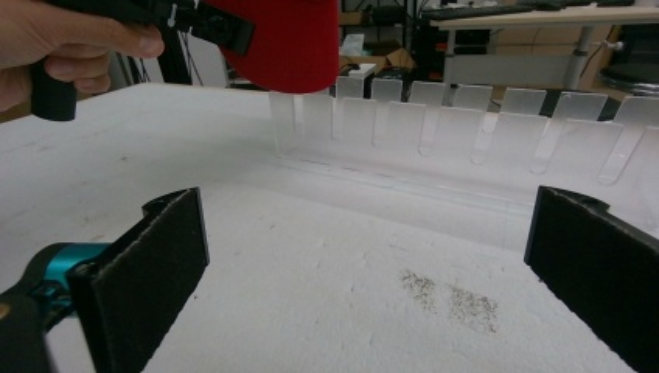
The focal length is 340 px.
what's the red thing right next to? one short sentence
The red thing is next to the clear slotted plastic piece.
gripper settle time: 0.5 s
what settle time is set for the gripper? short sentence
The gripper settle time is 0.5 s.
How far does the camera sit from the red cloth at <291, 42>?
255 millimeters
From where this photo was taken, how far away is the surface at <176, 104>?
520 millimeters
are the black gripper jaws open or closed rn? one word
Open
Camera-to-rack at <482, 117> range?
227 millimeters
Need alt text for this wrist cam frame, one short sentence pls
A gripper's black jaws over a white tabletop, with a clear slotted plastic piece and a red item behind.
